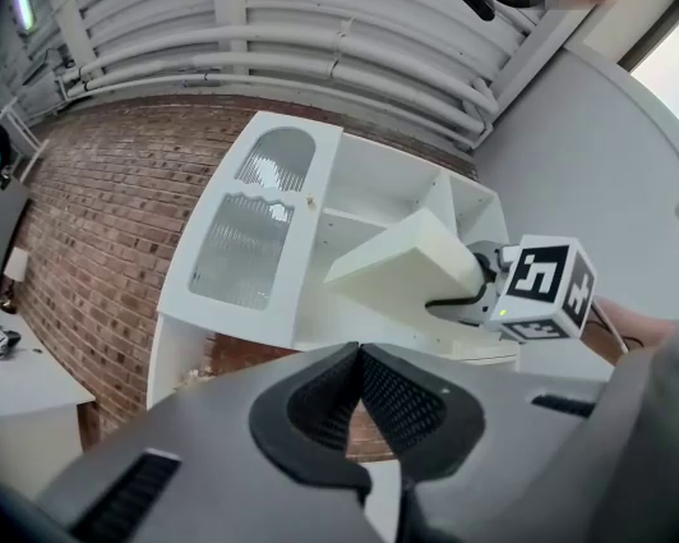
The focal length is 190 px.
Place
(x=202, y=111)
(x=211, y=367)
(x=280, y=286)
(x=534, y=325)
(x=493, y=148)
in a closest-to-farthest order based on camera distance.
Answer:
(x=534, y=325)
(x=280, y=286)
(x=211, y=367)
(x=202, y=111)
(x=493, y=148)

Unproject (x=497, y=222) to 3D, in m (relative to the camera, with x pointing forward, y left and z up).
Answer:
(0.623, -0.646, 0.189)

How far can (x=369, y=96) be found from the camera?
897 millimetres

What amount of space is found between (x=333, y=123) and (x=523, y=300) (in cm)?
130.7

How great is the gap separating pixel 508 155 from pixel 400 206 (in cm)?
98.7

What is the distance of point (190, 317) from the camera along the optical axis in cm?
35.1

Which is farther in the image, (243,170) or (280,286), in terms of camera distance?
(243,170)

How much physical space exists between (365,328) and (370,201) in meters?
0.515

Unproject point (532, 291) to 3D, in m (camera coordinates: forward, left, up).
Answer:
(0.111, -0.152, -0.021)

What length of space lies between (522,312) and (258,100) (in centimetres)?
159.1

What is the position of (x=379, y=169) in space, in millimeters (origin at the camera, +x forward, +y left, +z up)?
(665, -150, 393)

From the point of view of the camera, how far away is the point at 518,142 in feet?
2.532

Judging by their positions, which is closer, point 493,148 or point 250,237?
point 250,237

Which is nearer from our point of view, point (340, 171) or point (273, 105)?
point (340, 171)

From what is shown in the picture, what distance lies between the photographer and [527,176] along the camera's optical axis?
29.20 inches

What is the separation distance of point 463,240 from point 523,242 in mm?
817

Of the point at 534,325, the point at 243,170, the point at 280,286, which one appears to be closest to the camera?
the point at 534,325

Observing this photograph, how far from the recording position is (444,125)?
977 millimetres

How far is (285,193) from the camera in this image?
44.2 centimetres

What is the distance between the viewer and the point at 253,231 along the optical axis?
16.47 inches

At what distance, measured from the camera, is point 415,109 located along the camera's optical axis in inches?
36.19

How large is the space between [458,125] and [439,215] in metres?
0.993

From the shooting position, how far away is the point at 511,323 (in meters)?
0.127
